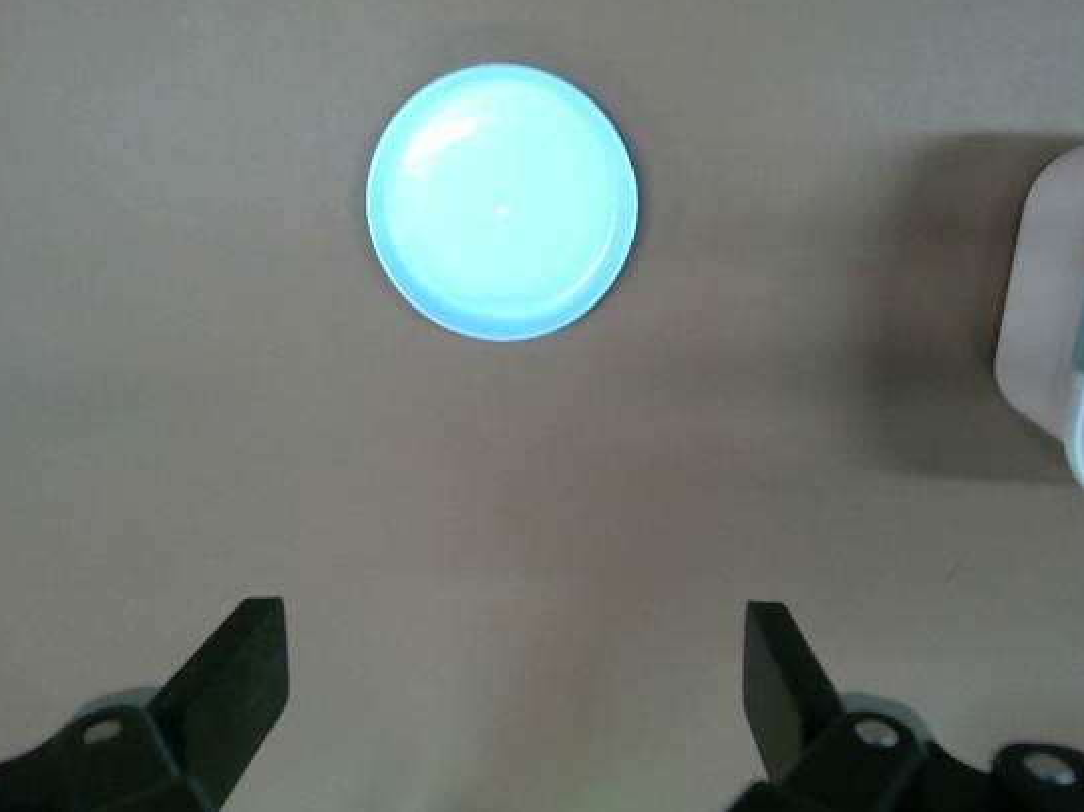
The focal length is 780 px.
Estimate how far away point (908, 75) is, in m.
0.53
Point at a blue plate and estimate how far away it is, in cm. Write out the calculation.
Pixel: (501, 206)
Endpoints: (501, 65), (501, 338)
Span in the image = 338 - 65 = 273 px
Real span: about 18.6 cm
Depth = focal length * real span / span in the image = 780 * 18.6 / 273 = 53.1 cm
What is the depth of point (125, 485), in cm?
61.0
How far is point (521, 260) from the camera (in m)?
0.56
